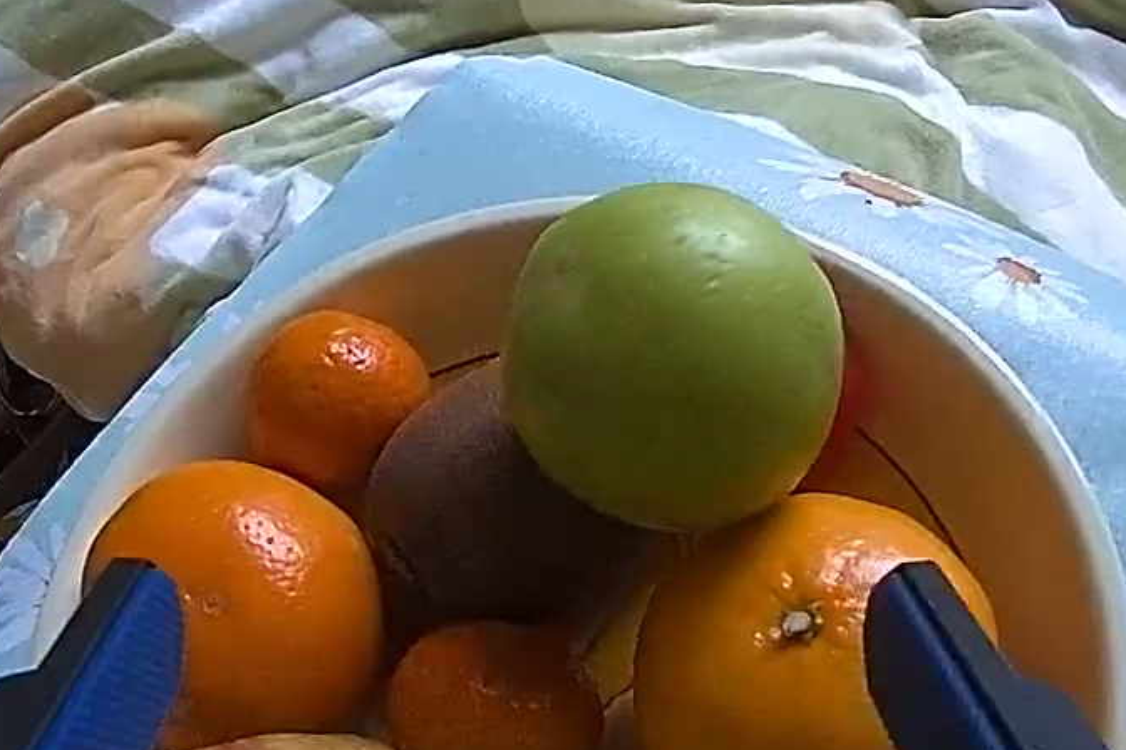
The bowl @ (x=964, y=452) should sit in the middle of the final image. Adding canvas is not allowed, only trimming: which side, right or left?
left

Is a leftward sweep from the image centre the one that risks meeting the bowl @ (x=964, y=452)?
no

